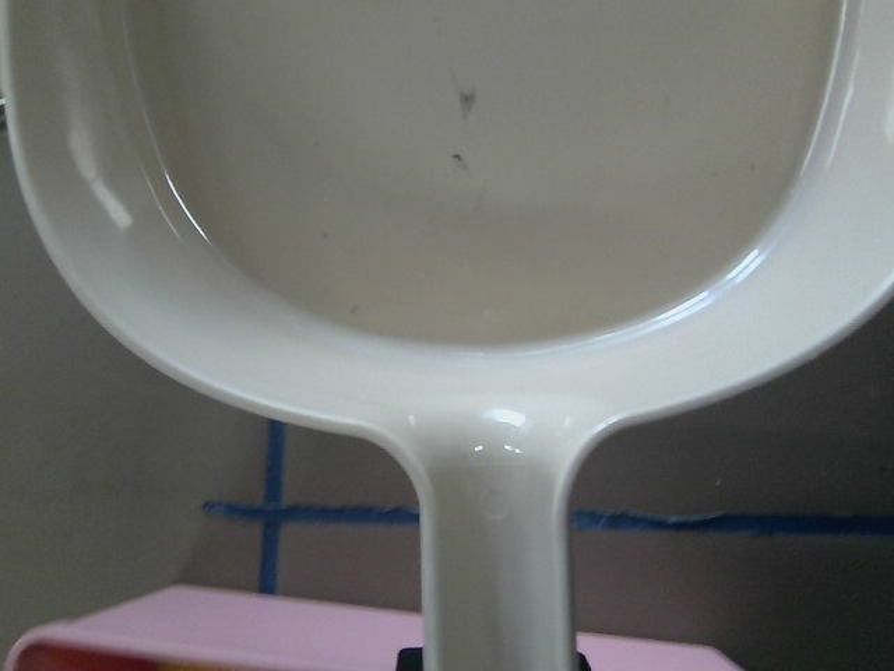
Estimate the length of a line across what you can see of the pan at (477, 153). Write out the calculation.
True span: about 16.9 cm
Edges: (115, 335), (841, 335)
Span in the image = 841 - 115 = 726 px
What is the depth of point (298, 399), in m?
0.150
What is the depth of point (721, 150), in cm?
18.1
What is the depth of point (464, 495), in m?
0.134
